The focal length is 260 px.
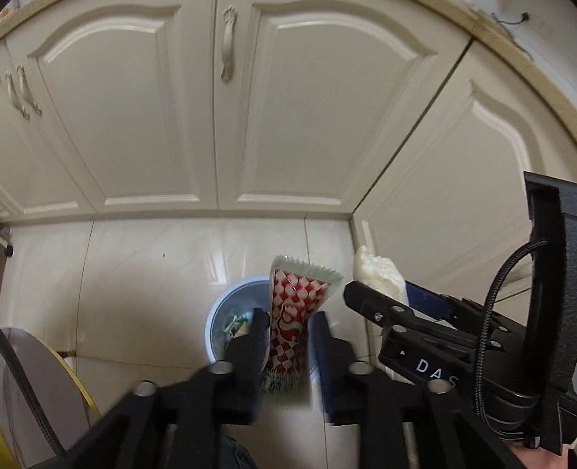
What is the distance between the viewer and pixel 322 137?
594 mm

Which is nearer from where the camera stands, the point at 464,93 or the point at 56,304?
the point at 464,93

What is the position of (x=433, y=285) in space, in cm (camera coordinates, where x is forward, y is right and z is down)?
(54.7, 33.5, 11.1)

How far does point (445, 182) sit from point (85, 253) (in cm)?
108.0

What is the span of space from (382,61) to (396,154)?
295mm

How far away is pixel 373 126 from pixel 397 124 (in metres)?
0.060

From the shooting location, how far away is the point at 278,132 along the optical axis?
22.53 inches

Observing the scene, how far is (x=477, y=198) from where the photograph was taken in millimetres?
399

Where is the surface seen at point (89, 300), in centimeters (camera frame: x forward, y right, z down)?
(68.8, -65.4, 20.0)

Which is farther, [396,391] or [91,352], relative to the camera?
[91,352]

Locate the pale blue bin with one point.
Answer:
(219, 315)

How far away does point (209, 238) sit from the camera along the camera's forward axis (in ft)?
2.824

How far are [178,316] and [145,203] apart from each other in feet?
1.191

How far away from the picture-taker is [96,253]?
2.483 feet

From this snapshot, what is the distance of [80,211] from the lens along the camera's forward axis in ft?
2.407

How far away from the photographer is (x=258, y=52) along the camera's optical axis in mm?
382

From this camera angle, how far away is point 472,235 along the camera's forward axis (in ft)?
1.377

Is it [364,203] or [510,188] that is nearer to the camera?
[510,188]
